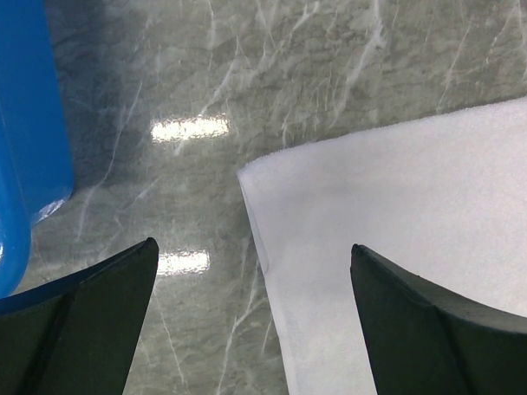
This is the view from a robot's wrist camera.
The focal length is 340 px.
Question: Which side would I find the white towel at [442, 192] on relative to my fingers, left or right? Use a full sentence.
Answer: In the photo, the white towel at [442, 192] is found to the right of the gripper.

